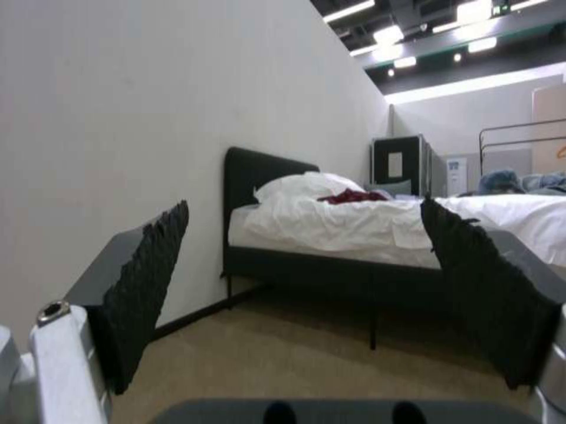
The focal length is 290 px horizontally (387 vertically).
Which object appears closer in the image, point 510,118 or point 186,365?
point 186,365

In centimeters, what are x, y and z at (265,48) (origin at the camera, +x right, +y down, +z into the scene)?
(-15.0, -97.8, 231.0)

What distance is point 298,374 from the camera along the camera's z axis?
123.2 cm

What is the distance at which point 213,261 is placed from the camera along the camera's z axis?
6.152 ft

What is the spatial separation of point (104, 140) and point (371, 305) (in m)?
1.397

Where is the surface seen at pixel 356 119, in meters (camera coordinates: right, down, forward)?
(1.054, -0.988, 4.173)

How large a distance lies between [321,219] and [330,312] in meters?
0.539

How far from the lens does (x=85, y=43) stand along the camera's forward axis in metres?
1.225

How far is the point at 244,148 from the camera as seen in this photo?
204.2cm

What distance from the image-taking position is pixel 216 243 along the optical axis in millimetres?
1895

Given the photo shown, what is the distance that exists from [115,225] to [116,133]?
0.326 metres

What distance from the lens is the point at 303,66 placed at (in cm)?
282.4

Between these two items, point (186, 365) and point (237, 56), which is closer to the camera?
point (186, 365)

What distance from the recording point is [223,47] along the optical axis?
6.292 feet

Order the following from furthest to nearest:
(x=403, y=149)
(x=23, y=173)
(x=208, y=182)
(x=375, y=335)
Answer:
(x=403, y=149), (x=208, y=182), (x=375, y=335), (x=23, y=173)

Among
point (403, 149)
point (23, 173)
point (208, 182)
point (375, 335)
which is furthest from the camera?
point (403, 149)

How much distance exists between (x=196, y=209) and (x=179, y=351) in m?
0.624

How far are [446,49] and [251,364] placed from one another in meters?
7.437

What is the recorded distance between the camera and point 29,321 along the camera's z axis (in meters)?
1.082

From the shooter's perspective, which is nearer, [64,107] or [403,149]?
[64,107]

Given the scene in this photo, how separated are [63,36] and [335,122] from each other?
282.2 cm

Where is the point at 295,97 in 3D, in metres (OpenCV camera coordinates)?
(0.101, -0.797, 2.700)

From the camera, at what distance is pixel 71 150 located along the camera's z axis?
1.190 m
